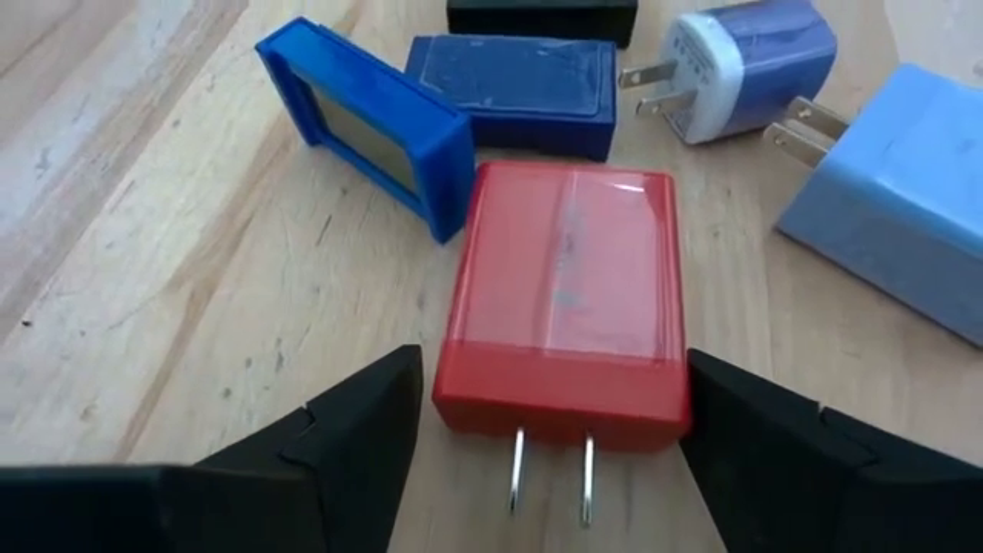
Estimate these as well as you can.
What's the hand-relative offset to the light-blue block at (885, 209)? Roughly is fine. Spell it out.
Right: seven centimetres, up: three centimetres, forward: one centimetre
